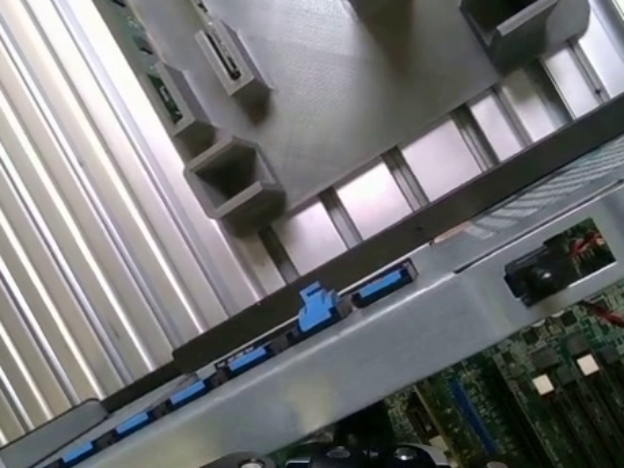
So how far away from us is the spot at pixel (227,217) in this picture? In meters, please. Tell me briefly. Estimated at 0.263 m.
Note to self: check how much farther the spot at pixel (88,216) is from the camera than the motherboard at (616,371). In meters, please. Tell me briefly. 0.086 m, approximately.
How far away does the spot at pixel (26,37) sit from the point where this was shot? In meters, please. Tell me briefly. 0.322 m or so.
Tell me which of the spot at pixel (349,380) and the spot at pixel (300,333) is more distant from the lens. Tell me briefly. Farther: the spot at pixel (300,333)
please estimate depth for the spot at pixel (522,411)
In meters, please. Tell me briefly. Looks like 0.243 m.
what is distance of the spot at pixel (418,54) to the camera
In meters, please. Answer in a sentence. That's 0.269 m.
